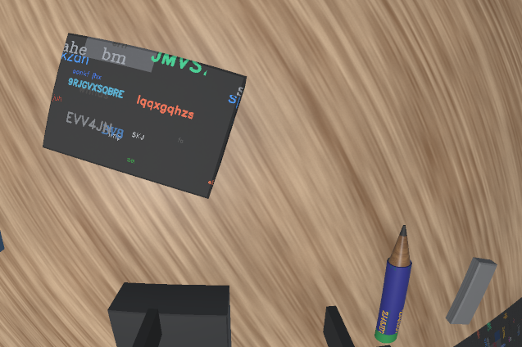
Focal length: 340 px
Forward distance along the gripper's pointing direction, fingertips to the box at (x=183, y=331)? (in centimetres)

3.5

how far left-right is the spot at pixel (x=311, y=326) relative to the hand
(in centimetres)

5.1 right

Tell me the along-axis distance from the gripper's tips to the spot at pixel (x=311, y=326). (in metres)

0.071

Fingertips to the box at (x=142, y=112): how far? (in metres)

0.098

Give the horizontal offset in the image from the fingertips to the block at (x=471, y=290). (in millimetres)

177 right

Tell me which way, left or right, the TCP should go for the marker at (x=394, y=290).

right

